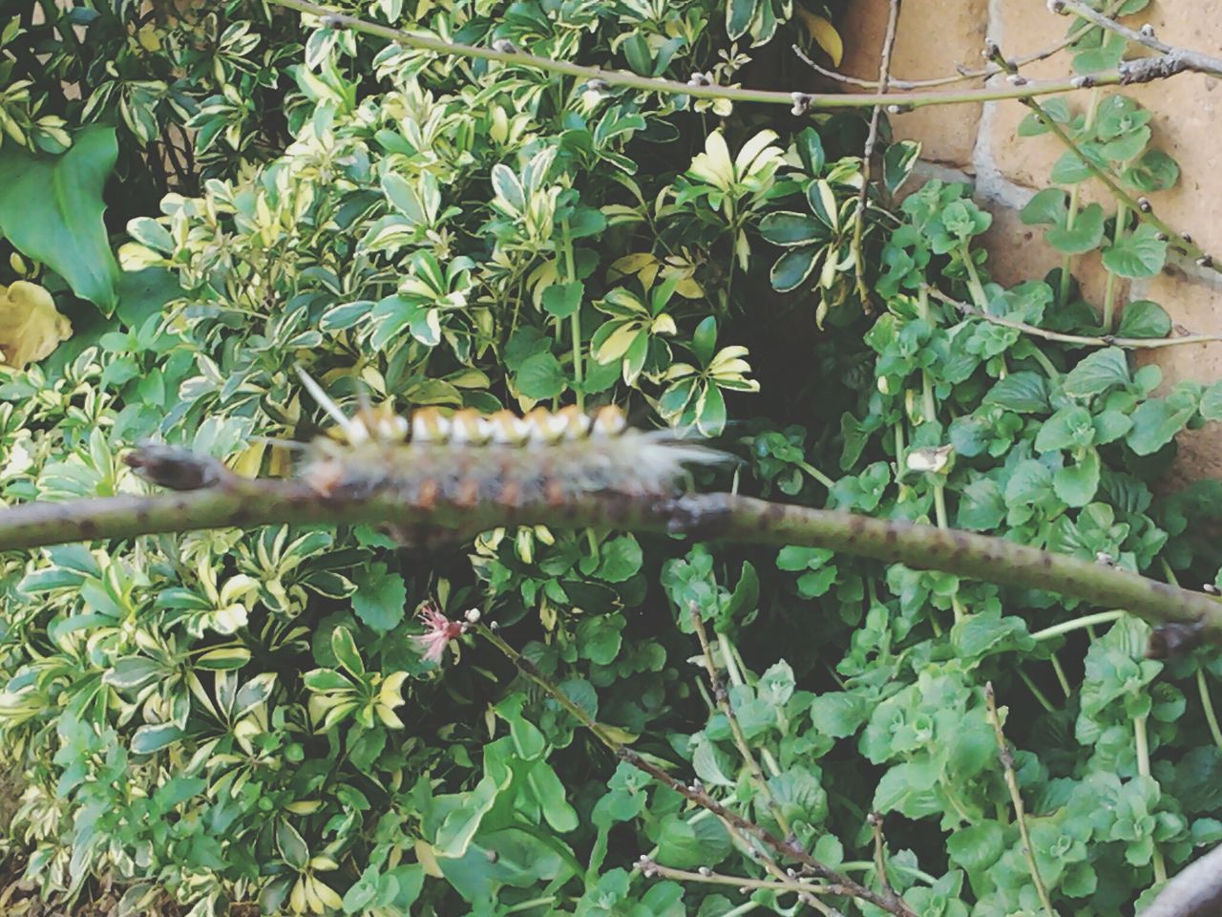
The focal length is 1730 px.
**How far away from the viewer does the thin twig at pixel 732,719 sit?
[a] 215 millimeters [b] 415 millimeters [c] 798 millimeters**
c

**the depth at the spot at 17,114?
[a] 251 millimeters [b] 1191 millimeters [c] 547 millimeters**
b

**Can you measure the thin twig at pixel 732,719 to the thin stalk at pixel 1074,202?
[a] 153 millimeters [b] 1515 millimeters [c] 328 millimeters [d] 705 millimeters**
c

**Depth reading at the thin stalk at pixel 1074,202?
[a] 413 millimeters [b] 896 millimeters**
b

